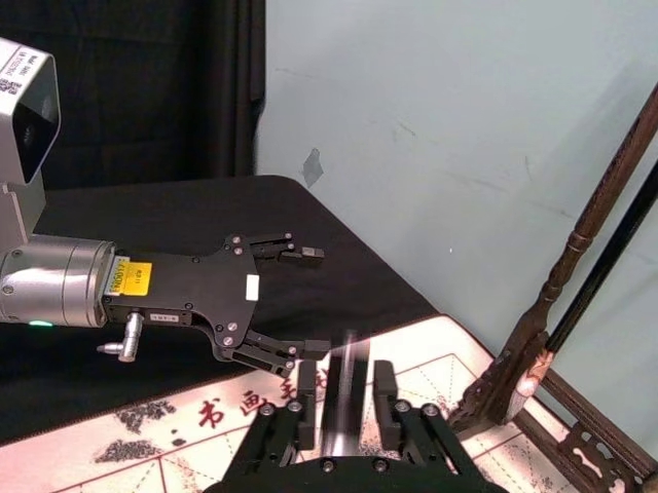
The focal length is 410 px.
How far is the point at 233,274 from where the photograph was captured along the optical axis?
28.6 cm

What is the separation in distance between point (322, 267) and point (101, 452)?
313 mm

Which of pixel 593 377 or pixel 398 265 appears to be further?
pixel 398 265

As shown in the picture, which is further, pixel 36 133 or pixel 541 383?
pixel 541 383

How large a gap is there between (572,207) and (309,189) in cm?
47.8

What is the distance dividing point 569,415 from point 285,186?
0.541 m

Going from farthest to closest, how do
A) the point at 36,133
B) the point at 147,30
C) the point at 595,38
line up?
the point at 147,30 > the point at 595,38 > the point at 36,133

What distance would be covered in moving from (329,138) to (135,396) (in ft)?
1.642

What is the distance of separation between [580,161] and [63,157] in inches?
36.65

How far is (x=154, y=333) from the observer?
0.398 metres

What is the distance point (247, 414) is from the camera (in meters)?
0.337

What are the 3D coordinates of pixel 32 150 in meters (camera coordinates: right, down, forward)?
(-0.127, -0.042, 0.174)

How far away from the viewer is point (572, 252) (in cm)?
25.9

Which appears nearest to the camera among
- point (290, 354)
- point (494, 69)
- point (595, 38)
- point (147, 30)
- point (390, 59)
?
point (290, 354)

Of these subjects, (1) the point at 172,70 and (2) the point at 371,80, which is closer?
(2) the point at 371,80

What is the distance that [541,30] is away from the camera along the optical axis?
1.240ft

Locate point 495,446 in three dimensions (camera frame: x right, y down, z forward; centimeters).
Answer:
(14.5, 17.2, 34.4)

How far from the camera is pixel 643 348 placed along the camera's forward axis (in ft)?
1.058

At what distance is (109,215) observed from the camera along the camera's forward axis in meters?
0.574

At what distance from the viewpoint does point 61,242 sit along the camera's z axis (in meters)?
0.260

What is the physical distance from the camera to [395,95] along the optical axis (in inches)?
21.52

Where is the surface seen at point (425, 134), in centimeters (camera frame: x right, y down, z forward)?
(12.4, -14.2, 50.9)

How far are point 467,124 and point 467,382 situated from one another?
0.279 m
